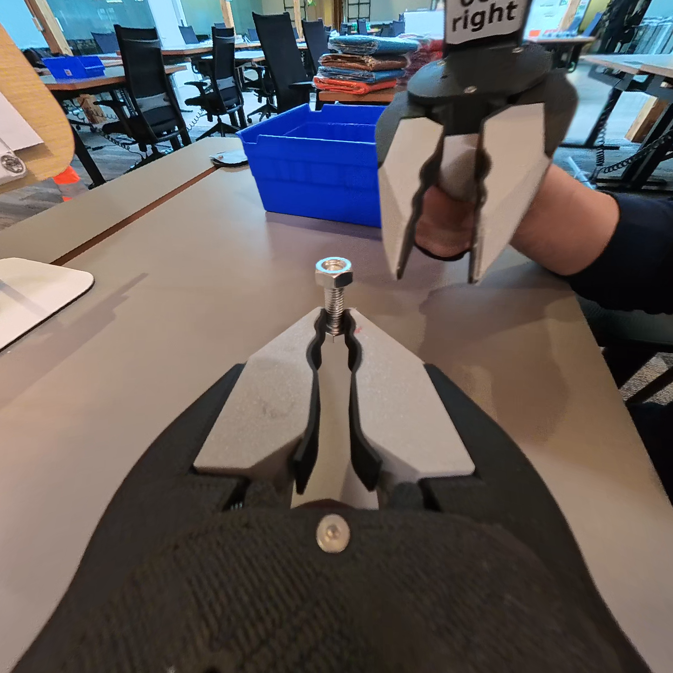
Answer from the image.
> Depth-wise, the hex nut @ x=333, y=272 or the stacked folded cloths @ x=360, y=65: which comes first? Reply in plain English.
The hex nut.
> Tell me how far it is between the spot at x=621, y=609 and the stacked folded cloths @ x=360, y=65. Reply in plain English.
Looks like 184.3 cm.
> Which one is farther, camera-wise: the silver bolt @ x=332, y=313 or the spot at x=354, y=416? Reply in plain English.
I think the silver bolt @ x=332, y=313.
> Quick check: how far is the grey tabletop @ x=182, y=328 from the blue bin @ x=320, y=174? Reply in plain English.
roughly 25.3 cm
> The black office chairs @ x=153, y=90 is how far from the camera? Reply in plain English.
230.2 cm.
